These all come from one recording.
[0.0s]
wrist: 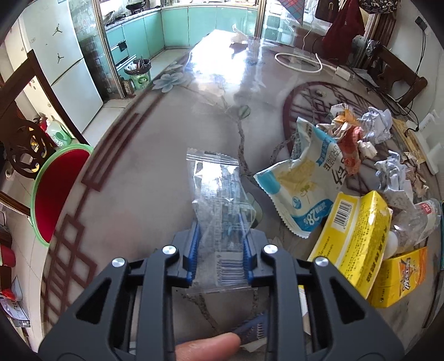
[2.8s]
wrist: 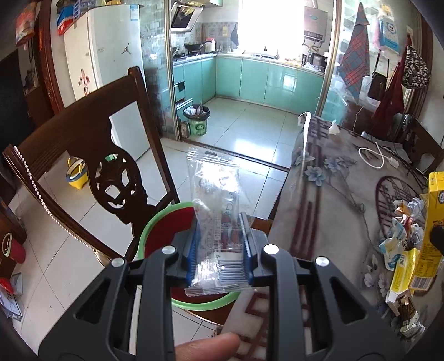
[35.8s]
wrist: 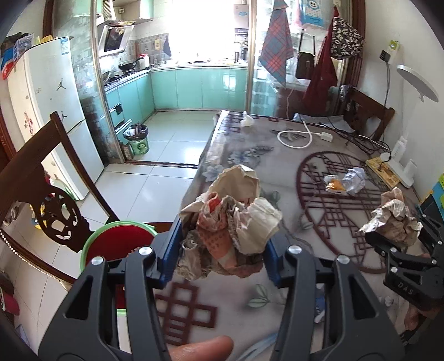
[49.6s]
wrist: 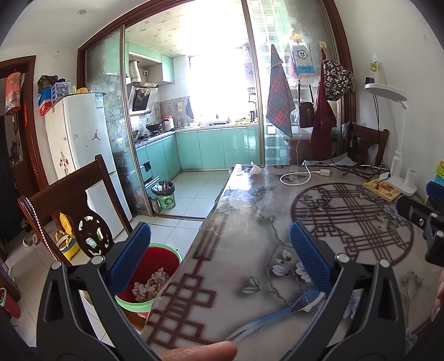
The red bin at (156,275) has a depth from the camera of 470 millimeters.
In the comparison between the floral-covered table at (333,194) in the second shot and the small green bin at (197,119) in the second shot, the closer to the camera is the floral-covered table.
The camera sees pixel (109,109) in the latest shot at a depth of 1461 millimeters.
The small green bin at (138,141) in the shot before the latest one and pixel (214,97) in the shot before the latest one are 1403 millimeters apart.
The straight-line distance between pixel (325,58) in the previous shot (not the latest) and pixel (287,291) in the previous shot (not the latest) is 1147 millimeters.
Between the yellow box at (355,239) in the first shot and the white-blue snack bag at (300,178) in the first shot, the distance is 80 millimeters.
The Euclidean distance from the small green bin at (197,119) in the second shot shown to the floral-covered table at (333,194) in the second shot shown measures 1559 millimeters.
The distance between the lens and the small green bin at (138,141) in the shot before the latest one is 1611 millimeters.
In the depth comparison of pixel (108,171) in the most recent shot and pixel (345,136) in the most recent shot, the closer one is pixel (345,136) in the most recent shot.
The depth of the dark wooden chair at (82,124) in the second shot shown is 279 millimeters.
